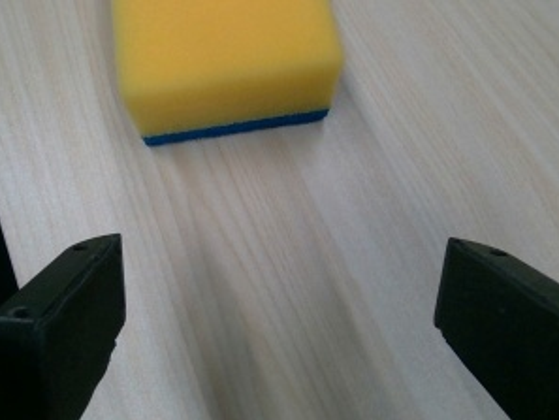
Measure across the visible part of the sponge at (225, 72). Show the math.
Actual size ≈ 6.9 cm
Endpoints: (117, 72), (339, 72)
Size in pixels = 339 - 117 = 222 px
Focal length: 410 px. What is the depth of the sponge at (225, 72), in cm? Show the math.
Distance from the camera = focal length * actual size / size in pixels = 410 * 6.9 / 222 = 12.7 cm
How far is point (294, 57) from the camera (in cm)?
12.5
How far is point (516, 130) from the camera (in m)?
0.152
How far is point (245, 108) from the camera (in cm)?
13.9
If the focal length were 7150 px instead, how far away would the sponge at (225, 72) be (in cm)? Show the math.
Distance from the camera = focal length * actual size / size in pixels = 7150 * 6.9 / 222 = 222.2 cm
